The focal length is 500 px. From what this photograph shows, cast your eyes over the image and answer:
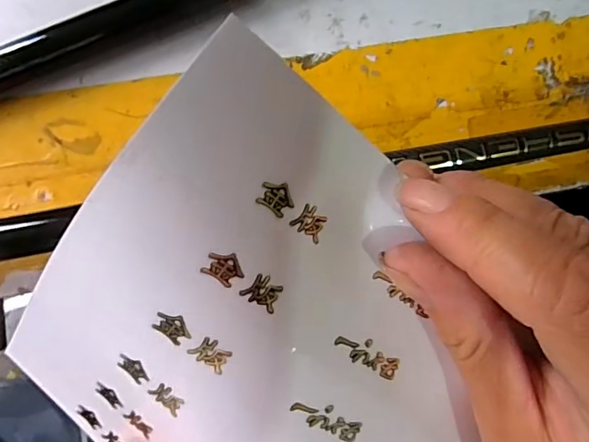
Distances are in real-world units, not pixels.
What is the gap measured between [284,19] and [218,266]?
0.778ft

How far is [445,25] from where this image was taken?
304 mm

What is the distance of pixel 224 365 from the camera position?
0.396ft

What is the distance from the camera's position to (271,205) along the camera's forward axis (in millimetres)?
112

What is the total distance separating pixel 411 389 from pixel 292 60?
0.735 ft

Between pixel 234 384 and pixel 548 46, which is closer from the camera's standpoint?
pixel 234 384

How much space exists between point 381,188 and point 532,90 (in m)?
0.232

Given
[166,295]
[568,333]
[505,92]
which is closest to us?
[568,333]

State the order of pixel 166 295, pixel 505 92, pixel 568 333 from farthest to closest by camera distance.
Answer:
pixel 505 92, pixel 166 295, pixel 568 333

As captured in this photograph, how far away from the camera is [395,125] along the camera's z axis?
0.303 meters

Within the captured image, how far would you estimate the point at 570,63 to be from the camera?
30.1 cm

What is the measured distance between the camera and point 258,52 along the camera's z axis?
10.4cm

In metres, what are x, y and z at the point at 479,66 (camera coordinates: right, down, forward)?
(0.119, -0.099, 0.304)

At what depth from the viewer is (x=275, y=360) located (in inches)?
4.78

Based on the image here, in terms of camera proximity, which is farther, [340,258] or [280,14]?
[280,14]

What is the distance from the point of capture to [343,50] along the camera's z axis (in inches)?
12.06

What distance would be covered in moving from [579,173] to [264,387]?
0.877 ft

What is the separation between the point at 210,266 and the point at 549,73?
28.4 centimetres

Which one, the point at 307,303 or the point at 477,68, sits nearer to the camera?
the point at 307,303

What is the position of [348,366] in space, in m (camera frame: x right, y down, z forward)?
(0.014, 0.037, 0.130)

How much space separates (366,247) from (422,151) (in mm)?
159

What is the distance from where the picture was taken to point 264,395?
0.404ft

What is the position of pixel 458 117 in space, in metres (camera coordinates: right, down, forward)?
(0.104, -0.066, 0.303)
